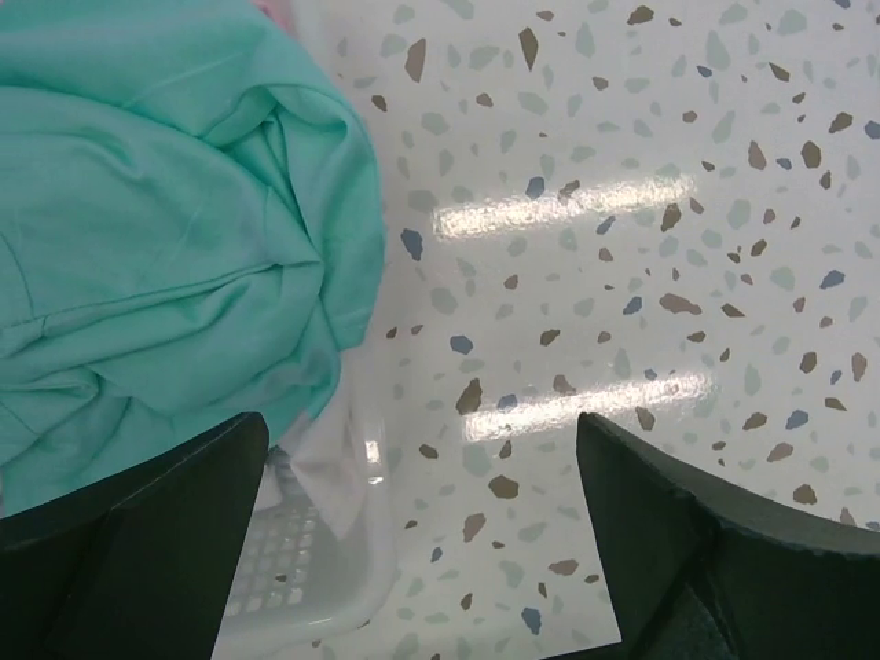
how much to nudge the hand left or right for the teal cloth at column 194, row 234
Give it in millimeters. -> In the left-right direction, the teal cloth at column 194, row 234 is displaced from the claw by 101 mm to the left.
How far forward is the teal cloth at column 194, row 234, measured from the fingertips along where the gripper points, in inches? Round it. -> The fingertips would draw even with the teal cloth at column 194, row 234 after a forward move of 4 in.
